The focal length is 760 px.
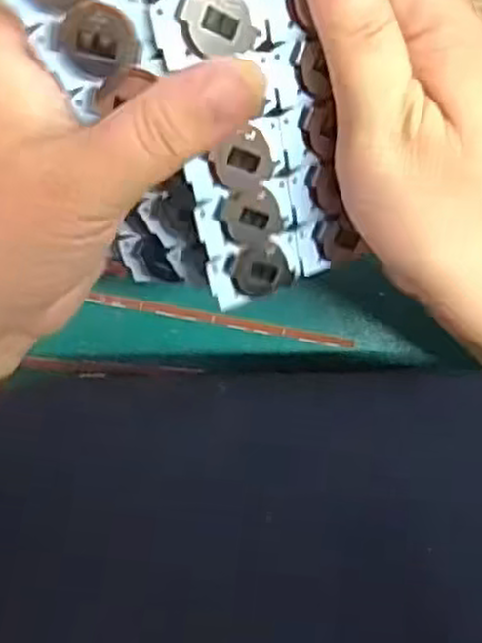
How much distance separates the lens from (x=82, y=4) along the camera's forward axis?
0.181 meters

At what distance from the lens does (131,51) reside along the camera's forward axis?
0.189 m

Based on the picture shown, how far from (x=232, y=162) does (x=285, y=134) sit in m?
0.018

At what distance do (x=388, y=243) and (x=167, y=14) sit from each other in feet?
0.271

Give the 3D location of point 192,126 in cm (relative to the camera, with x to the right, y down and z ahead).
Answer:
(-1.1, -4.7, 18.2)

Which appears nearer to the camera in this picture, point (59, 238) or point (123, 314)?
point (59, 238)

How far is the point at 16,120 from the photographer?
0.196 m

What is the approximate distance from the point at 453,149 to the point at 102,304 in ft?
0.566

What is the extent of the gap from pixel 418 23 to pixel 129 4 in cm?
7.3

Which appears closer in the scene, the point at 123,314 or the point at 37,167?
the point at 37,167

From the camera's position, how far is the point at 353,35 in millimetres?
185

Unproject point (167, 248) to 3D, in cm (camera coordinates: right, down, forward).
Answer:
(-2.2, -2.2, 23.1)

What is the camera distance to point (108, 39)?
0.186 m

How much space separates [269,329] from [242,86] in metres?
0.155

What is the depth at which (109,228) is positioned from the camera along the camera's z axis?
202 millimetres

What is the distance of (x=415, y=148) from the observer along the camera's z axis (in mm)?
191

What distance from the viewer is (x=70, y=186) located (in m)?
0.192

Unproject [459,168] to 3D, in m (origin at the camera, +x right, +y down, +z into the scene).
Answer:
(0.056, -0.040, 0.190)

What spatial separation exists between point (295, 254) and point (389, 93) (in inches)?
2.41

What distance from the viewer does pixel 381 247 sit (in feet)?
0.689
